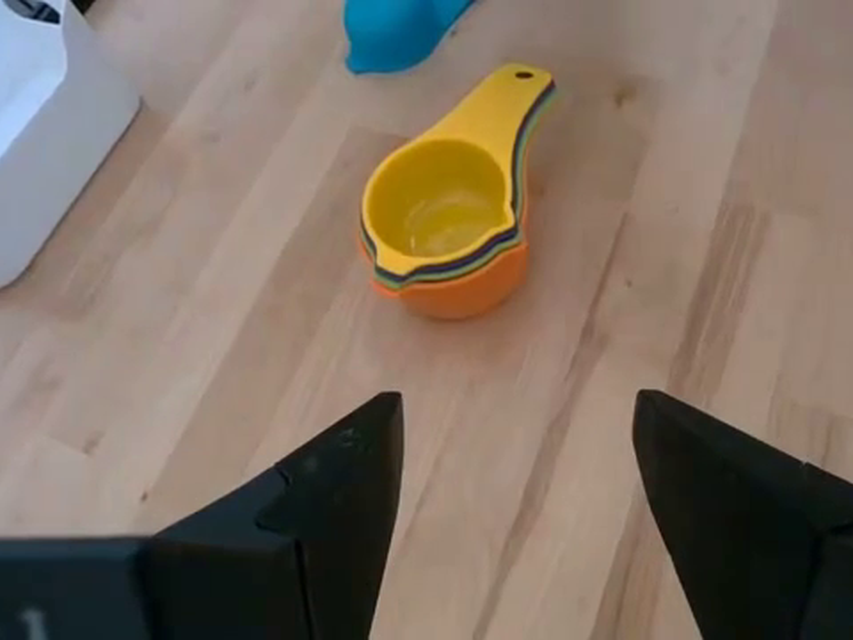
Where is the light blue cup located at (397, 27) relative to my fingertips, in my own frame (mm)? Roughly is fine.
Answer: 59 mm to the left / 110 mm up / 319 mm forward
